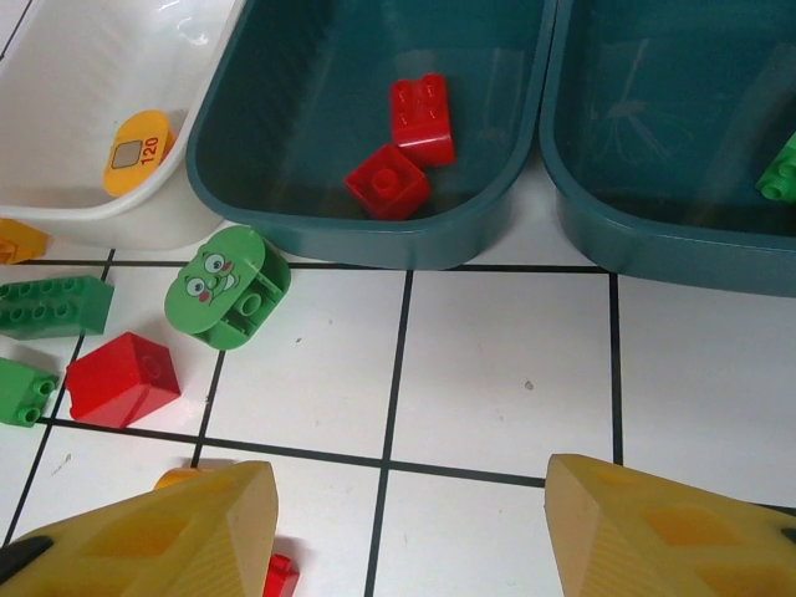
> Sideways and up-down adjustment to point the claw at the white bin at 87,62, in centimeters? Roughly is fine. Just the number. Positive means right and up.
-23, 7
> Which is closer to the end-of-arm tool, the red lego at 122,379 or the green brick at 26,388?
red lego
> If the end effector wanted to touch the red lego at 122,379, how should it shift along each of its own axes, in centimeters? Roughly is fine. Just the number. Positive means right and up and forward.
-14, -7, 13
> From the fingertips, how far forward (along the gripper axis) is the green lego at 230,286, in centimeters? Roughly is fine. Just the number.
15
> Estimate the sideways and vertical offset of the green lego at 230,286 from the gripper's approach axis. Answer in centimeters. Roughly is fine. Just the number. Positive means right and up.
-9, -3
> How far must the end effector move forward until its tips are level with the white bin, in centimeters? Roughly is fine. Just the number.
32
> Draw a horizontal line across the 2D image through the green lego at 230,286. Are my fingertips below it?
yes
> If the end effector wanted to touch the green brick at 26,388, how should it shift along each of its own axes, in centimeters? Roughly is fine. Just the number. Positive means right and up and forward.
-21, -9, 15
